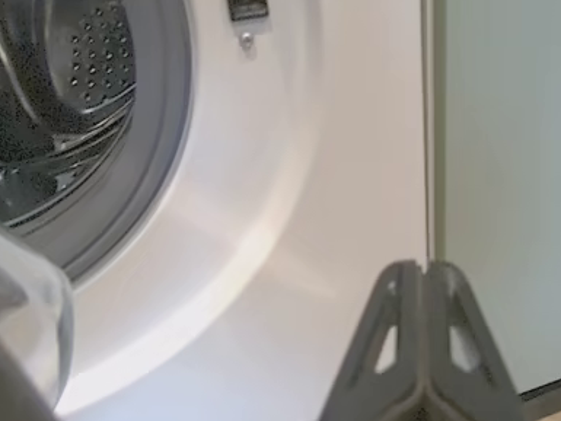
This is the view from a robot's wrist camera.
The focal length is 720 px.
**I'm checking: the point at x=500, y=188 further than 90 cm from the camera?**
no

**Distance of the point at x=121, y=324 from the lens?**
50 cm

**Can you tell how far the point at x=93, y=248 is from the camera?**
46 cm

**is the point at x=102, y=340 further away than 80 cm from cam**
no

**If you stretched a string from the point at x=102, y=340 straight to the point at x=531, y=163, how long would it be?**
31 cm

**does the point at x=332, y=150 sit further than 27 cm away from the lens**
yes

**How much more depth does the point at x=531, y=163 have than the point at x=432, y=29?**
8 cm

